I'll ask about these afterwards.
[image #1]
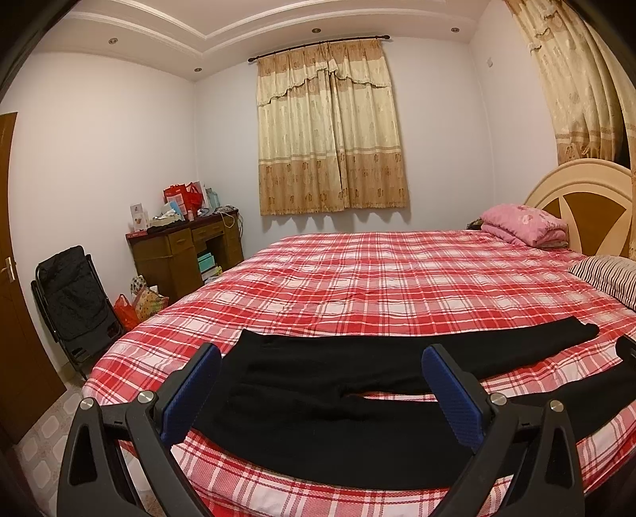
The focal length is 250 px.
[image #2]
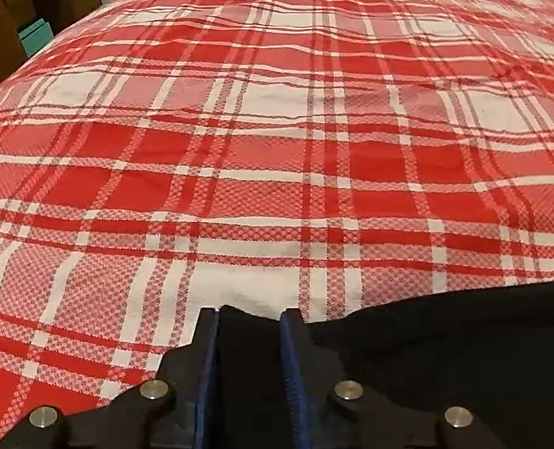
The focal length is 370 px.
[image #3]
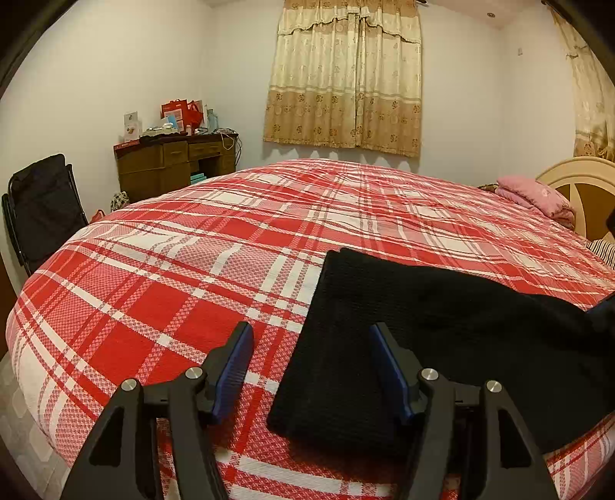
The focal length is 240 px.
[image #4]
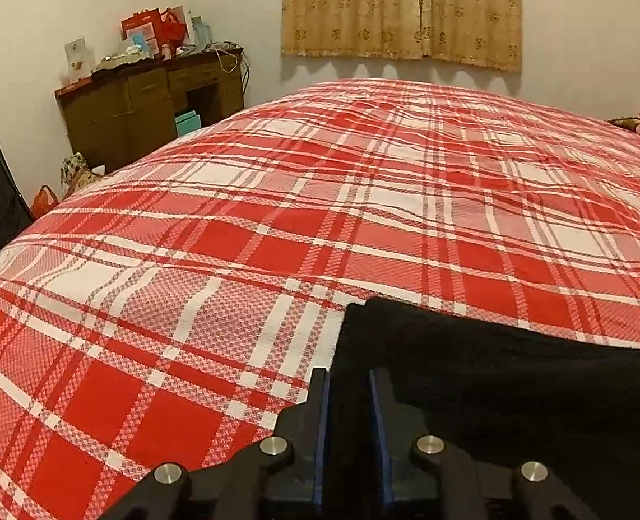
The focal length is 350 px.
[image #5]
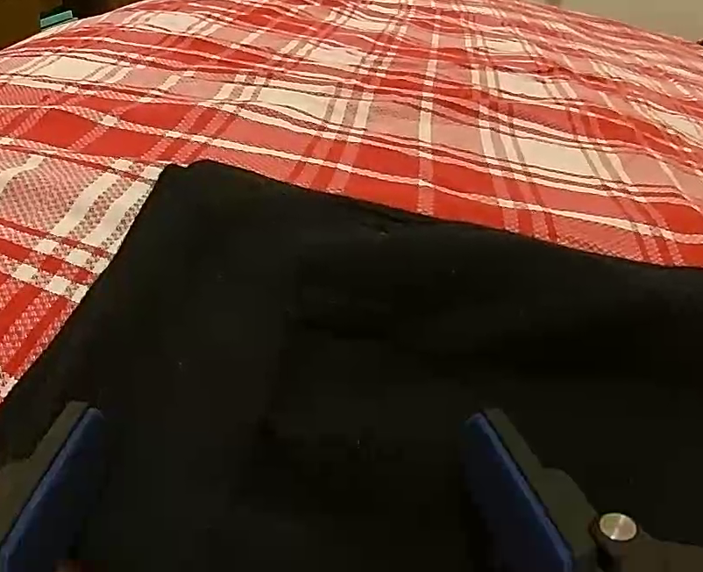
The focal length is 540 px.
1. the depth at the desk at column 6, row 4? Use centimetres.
Roughly 127.0 centimetres.
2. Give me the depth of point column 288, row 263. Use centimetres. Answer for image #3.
Its depth is about 17.0 centimetres.
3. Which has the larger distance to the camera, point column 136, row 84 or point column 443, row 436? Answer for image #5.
Point column 136, row 84 is farther.
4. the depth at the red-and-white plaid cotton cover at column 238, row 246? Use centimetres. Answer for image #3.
I'd estimate 17.7 centimetres.
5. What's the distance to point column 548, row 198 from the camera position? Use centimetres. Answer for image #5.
Point column 548, row 198 sits about 23.9 centimetres away.
